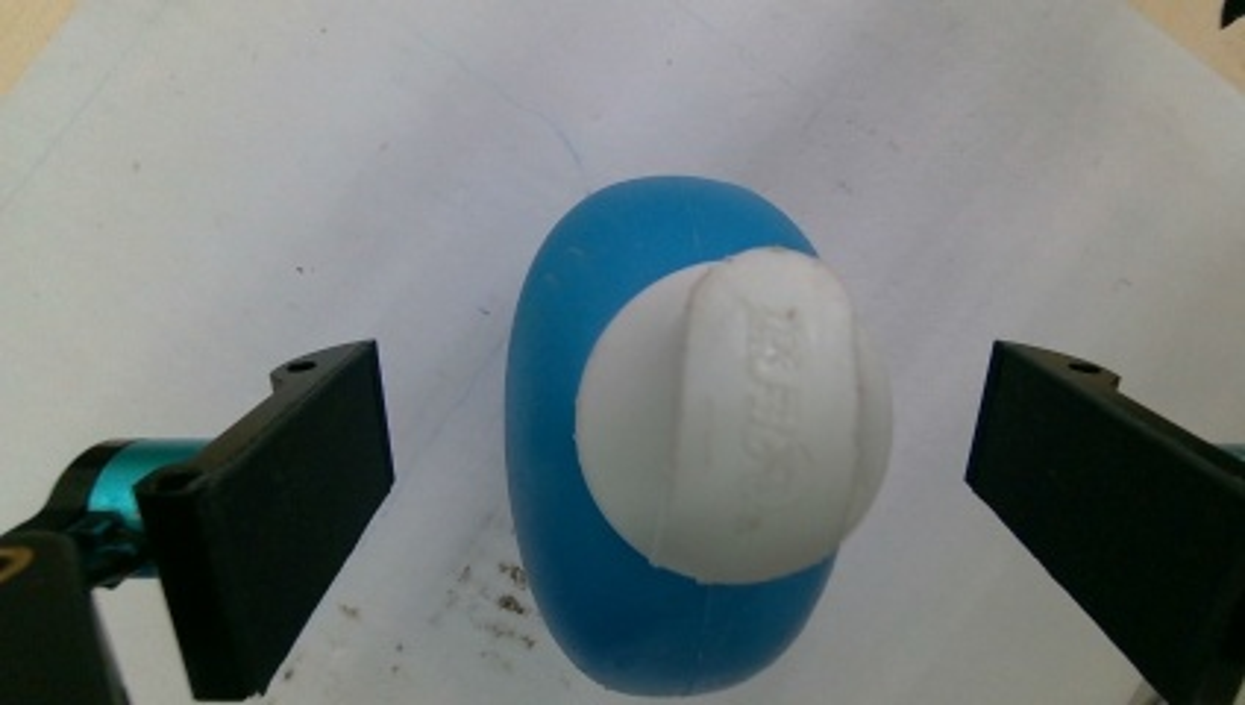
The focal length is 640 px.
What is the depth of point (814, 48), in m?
0.26
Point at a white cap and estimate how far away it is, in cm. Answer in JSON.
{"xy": [732, 406], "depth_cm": 5.5}
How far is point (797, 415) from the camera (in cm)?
5.5
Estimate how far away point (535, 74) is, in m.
0.25
